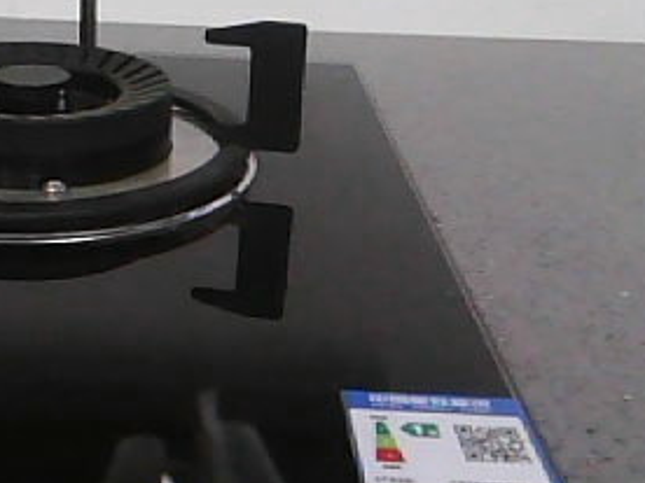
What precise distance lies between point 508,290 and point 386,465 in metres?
0.126

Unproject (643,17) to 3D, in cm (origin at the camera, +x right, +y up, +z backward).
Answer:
(19.6, 13.9, -74.5)

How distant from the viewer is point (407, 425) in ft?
0.954

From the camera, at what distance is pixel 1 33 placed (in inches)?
25.49

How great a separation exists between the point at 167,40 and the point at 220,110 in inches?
7.96

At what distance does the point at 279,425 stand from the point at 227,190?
0.147 metres

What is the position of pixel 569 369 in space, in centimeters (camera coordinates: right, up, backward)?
(6.9, -3.6, -34.0)

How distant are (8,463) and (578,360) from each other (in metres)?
0.170

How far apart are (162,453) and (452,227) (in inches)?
13.15

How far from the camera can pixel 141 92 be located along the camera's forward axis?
43.0 cm

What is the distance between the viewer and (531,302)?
0.380 metres

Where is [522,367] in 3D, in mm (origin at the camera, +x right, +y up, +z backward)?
(56, -36, -339)

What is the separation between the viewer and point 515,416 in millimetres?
300

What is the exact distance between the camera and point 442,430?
29.1 centimetres

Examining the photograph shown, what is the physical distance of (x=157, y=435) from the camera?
27.6 centimetres

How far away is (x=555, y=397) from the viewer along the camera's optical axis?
0.326m

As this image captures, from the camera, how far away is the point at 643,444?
30.9cm
